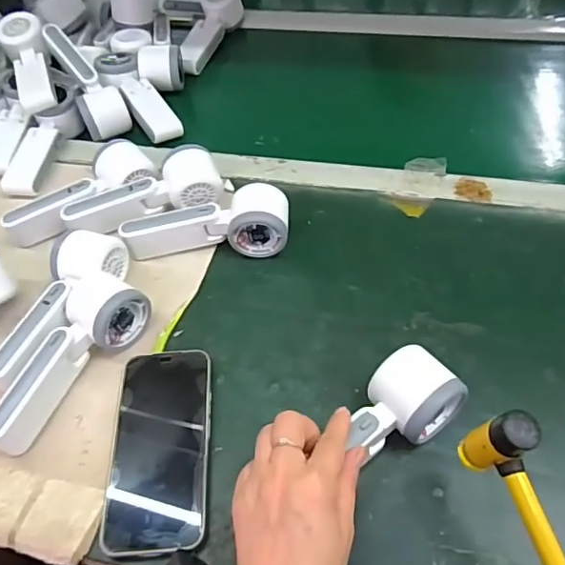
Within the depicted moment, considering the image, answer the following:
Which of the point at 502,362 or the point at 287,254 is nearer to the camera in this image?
the point at 502,362

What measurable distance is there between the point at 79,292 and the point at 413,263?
1.045 feet

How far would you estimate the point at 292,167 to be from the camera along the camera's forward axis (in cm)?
61.9

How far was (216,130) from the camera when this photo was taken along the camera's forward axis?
860mm

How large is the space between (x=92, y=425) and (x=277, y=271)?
22.0 cm

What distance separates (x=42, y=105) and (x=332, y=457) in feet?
1.843

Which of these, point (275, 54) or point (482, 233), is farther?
point (275, 54)

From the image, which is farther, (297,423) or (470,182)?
(470,182)

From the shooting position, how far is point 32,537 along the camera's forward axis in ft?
1.305

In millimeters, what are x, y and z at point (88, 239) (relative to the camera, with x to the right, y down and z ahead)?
(-186, -41, 510)

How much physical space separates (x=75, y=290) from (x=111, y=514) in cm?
20.0

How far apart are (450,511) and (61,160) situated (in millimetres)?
581

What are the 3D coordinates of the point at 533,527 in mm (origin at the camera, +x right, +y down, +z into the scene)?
(141, 138, 299)

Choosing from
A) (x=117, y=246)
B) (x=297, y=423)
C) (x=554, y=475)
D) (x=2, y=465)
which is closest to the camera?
(x=297, y=423)

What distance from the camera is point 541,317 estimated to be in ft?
1.555

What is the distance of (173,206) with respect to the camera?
22.57 inches

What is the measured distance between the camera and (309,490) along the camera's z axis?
0.309 metres

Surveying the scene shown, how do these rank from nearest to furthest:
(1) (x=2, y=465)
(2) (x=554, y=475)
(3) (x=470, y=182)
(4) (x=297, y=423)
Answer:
(4) (x=297, y=423)
(2) (x=554, y=475)
(1) (x=2, y=465)
(3) (x=470, y=182)

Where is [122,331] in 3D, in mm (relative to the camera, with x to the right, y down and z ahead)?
(-144, 44, 481)

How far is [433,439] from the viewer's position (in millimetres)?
414

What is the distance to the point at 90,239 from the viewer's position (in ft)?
1.678

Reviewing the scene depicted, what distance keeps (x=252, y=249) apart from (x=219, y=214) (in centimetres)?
4.8

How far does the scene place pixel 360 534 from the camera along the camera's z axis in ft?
1.238
